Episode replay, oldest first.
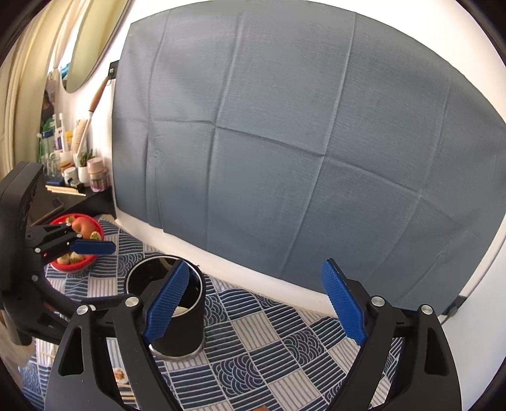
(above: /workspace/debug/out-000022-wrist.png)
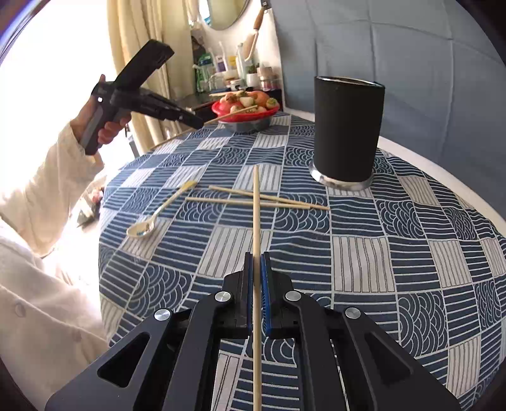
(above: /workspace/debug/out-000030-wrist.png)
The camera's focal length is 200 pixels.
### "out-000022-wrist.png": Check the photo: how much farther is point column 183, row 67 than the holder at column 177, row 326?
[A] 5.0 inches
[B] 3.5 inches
A

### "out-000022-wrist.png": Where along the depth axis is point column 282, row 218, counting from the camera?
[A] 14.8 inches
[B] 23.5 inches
A

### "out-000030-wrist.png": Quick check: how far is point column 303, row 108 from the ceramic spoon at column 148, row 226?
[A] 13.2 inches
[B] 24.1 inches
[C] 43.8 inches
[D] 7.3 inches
B

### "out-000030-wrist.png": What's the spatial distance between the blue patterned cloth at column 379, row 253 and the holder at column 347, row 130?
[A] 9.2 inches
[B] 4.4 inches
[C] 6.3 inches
C

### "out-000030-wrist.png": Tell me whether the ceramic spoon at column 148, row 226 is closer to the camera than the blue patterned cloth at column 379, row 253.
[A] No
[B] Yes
A

